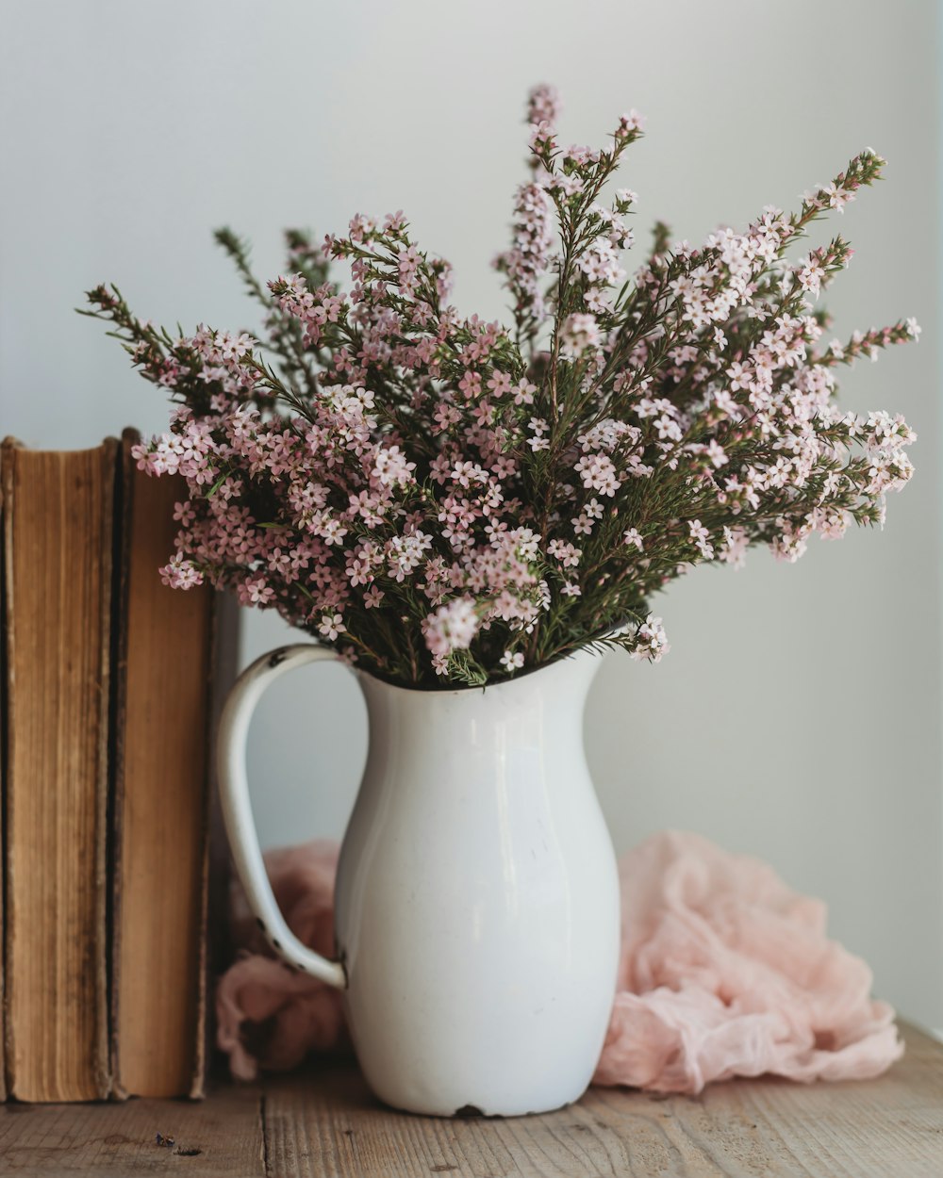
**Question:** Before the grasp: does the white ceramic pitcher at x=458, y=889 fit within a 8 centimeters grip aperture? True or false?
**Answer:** false

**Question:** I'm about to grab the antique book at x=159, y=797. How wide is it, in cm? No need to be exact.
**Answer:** About 4 centimeters, judging by the image.

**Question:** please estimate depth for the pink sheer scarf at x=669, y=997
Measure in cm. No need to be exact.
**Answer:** Somewhere near 77 centimeters.

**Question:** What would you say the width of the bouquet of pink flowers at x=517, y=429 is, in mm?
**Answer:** Somewhere near 302 millimeters.

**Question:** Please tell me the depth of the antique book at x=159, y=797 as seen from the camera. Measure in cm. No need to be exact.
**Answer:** That's 74 centimeters.

